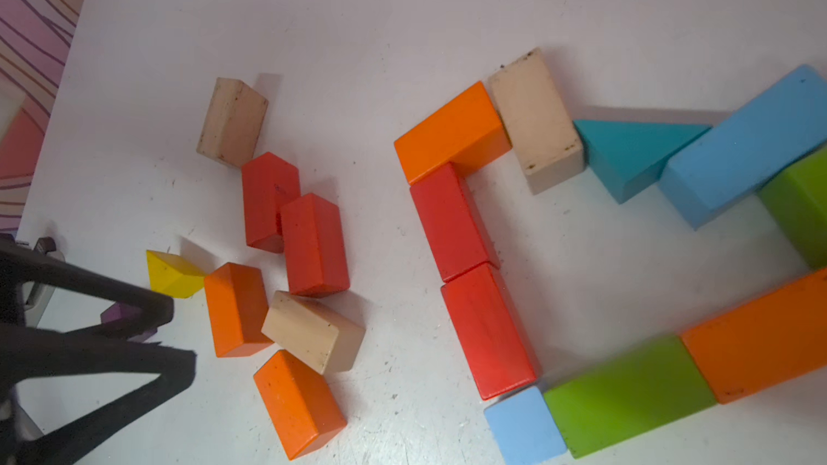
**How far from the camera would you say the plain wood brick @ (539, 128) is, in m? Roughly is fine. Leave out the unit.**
0.19

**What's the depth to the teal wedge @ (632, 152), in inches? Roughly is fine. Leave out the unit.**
7

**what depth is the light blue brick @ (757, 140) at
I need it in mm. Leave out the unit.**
154

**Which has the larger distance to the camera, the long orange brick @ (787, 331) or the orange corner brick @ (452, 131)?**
orange corner brick

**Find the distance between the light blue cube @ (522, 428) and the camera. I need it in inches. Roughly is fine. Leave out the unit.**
7

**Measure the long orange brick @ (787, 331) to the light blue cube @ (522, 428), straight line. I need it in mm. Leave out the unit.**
112

